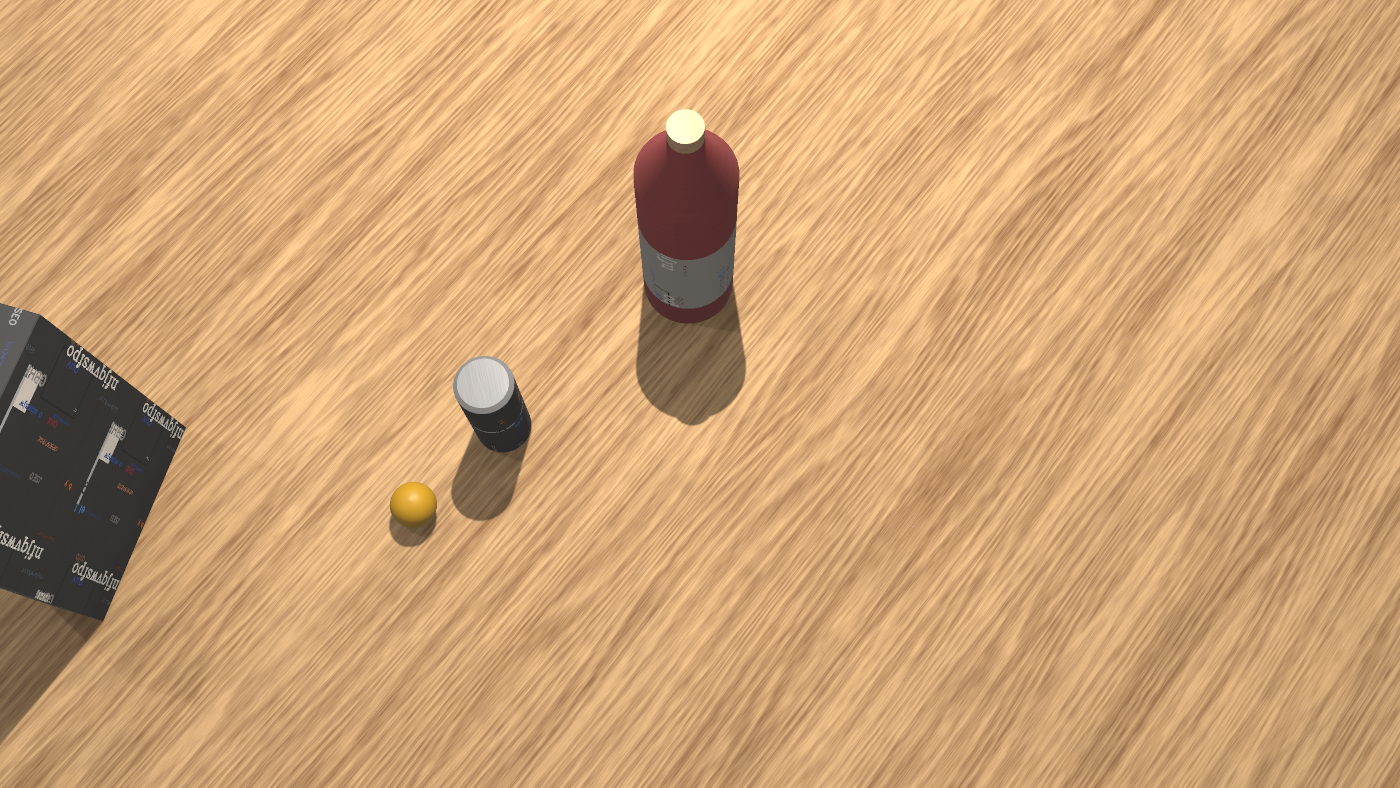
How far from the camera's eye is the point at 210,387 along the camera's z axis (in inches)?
50.88

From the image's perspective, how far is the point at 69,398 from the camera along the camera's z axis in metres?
1.066

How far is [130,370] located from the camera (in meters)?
1.298

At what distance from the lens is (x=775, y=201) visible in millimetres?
1354

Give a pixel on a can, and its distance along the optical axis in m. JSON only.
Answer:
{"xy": [492, 403], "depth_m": 1.147}

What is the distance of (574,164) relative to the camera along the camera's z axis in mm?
1366

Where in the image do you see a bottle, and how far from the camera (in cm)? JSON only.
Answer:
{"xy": [687, 218], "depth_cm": 108.9}

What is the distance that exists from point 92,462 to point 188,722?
25.2 cm

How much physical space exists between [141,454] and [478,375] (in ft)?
1.067

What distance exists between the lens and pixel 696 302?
1.262m

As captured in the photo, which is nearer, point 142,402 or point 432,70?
point 142,402

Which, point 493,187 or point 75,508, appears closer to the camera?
point 75,508

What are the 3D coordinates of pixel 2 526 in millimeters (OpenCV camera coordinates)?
(-534, 101, 1023)

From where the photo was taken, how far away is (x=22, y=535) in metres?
1.053

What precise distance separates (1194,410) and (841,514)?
1.174ft

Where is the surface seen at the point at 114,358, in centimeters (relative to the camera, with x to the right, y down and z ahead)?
(-57.0, -3.5, 130.1)

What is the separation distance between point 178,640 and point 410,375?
1.051 feet

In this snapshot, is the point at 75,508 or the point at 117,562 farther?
the point at 117,562

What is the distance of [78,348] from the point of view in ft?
3.474
